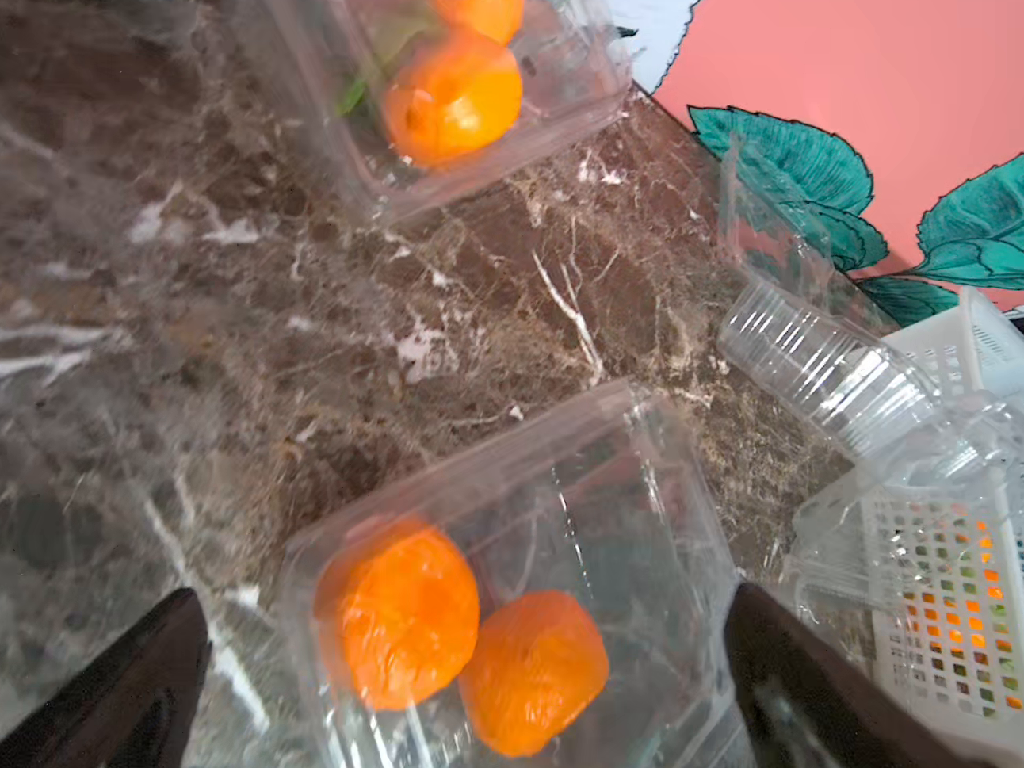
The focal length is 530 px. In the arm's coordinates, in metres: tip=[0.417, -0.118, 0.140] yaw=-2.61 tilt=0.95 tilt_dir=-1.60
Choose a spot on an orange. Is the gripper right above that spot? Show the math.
Orange: at (535, 674)
Going straight down, the gripper lands at: (255, 550)
Offset right in the image ≈ 0.091 m
Offset up in the image ≈ -0.041 m
Image right, in the arm's axes = (cos(yaw), sin(yaw)) = (cos(-2.61), sin(-2.61)) = (-0.862, -0.507)
Image up, in the arm's axes = (-sin(yaw), cos(yaw)) = (0.507, -0.862)
Move = offset right × image right + offset up × image up = 0.091 × (-0.862, -0.507) + (-0.041) × (0.507, -0.862) = (-0.099, -0.011) m
Target = tip + move = (0.417, -0.118) + (-0.099, -0.011) = (0.318, -0.129) m
Length of the move = √((-0.099)² + (-0.011)²) = 0.100 m
Lined up (within 0.02 m)? 0.100 ≥ 0.02, so no
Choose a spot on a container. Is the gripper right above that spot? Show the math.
Container: at (572, 506)
Going straight down, the gripper lands at: (255, 550)
Offset right in the image ≈ 0.161 m
Offset up in the image ≈ 0.011 m
Image right, in the arm's axes = (cos(yaw), sin(yaw)) = (cos(-2.61), sin(-2.61)) = (-0.862, -0.507)
Image up, in the arm's axes = (-sin(yaw), cos(yaw)) = (0.507, -0.862)
Move = offset right × image right + offset up × image up = 0.161 × (-0.862, -0.507) + 0.011 × (0.507, -0.862) = (-0.133, -0.091) m
Target = tip + move = (0.417, -0.118) + (-0.133, -0.091) = (0.284, -0.209) m
Length of the move = √((-0.133)² + (-0.091)²) = 0.161 m
Lined up (within 0.02 m)? 0.161 ≥ 0.02, so no
